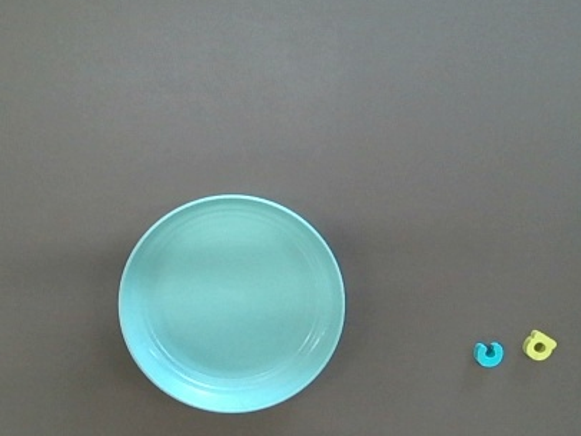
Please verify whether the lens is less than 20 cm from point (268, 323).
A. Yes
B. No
B. No
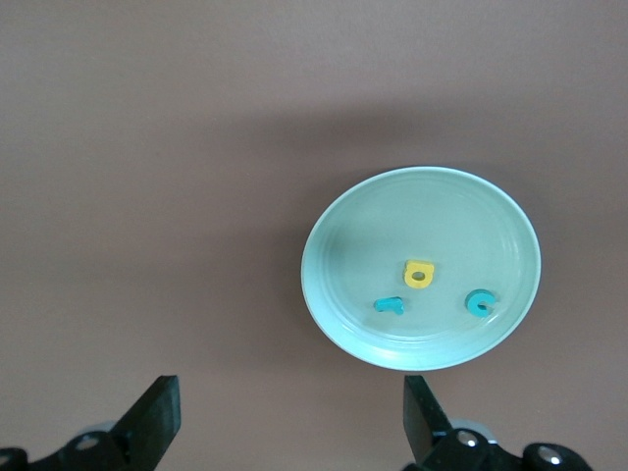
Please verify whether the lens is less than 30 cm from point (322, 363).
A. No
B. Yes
A. No
